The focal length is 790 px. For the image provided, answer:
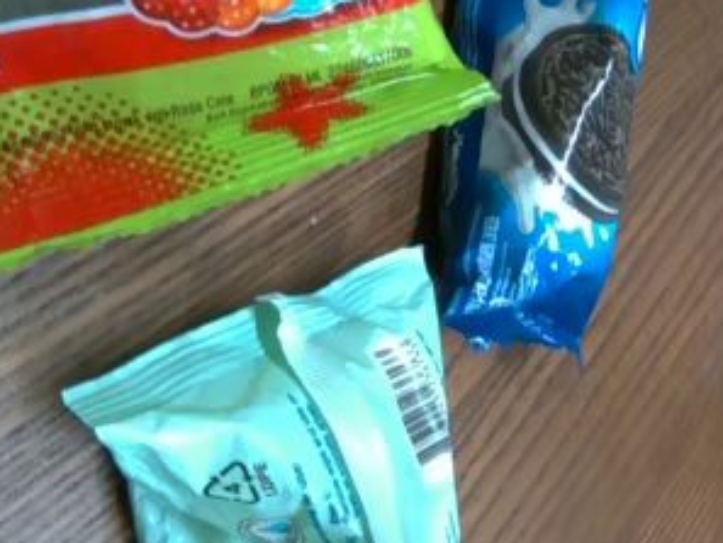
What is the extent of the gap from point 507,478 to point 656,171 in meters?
0.121

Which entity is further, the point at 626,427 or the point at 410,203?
the point at 626,427

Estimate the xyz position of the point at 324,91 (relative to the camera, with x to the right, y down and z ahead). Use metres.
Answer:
(-0.006, -0.029, 0.129)

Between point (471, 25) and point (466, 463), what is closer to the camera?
point (471, 25)

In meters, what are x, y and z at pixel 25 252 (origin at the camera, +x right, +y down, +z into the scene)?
(-0.049, -0.003, 0.116)

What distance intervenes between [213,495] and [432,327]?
0.202 ft

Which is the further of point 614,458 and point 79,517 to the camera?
point 614,458

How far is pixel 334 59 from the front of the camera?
0.409 feet

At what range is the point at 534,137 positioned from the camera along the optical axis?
0.186m

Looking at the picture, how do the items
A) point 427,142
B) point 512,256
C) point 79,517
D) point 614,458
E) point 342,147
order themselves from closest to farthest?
point 342,147, point 79,517, point 512,256, point 427,142, point 614,458

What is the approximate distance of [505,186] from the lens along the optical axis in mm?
187

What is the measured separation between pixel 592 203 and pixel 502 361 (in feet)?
0.202

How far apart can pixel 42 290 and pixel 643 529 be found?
22.7 cm

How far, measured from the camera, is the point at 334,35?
4.78 inches

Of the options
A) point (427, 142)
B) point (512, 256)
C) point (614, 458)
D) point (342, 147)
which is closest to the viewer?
point (342, 147)

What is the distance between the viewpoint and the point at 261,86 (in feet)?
0.402

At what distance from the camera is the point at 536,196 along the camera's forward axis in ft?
0.605

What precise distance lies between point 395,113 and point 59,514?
0.327 feet

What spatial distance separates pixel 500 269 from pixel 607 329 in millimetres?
92

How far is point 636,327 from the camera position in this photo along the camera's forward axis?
10.73 inches

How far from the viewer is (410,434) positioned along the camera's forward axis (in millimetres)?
153

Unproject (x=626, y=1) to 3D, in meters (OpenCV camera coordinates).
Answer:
(0.064, -0.065, 0.189)

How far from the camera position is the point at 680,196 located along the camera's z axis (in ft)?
0.939
